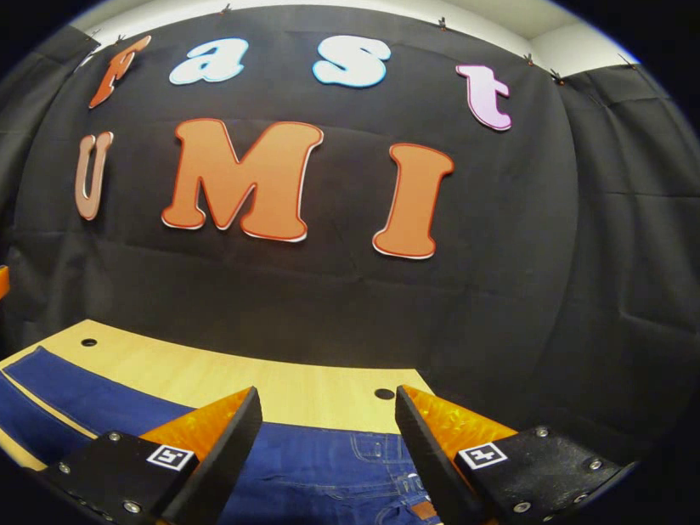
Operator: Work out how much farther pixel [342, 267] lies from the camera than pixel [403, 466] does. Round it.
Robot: 29 centimeters
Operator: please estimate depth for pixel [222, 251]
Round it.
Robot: 58 centimeters
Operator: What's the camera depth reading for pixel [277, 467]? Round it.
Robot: 30 centimeters
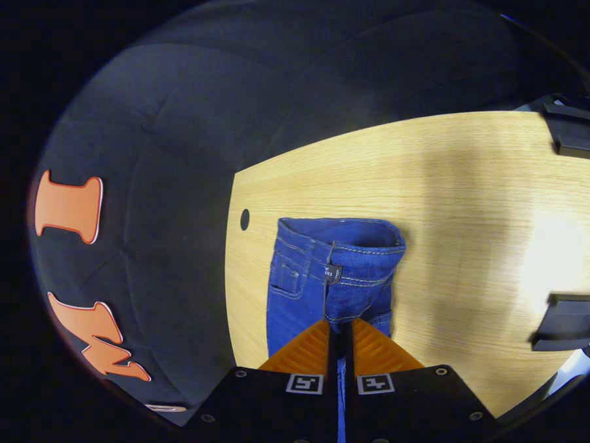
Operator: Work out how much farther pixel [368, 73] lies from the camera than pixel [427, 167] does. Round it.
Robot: 33 centimeters
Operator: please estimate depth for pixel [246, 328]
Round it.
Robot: 48 centimeters
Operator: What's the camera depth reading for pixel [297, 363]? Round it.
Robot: 8 centimeters
